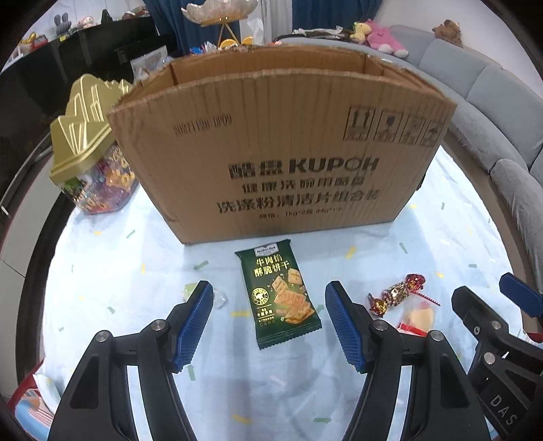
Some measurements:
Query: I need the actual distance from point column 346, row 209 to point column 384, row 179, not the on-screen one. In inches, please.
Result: Somewhere around 1.8 inches.
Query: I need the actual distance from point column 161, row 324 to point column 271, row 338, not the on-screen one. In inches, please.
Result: Somewhere around 4.0 inches.
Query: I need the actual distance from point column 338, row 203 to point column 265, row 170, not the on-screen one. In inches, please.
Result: Somewhere around 2.8 inches.
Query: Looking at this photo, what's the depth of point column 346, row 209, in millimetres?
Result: Roughly 175 millimetres from the viewpoint.
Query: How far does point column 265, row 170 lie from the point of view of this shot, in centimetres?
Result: It's about 13.0 centimetres away.
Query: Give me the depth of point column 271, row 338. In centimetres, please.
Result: Depth: 14.8 centimetres.
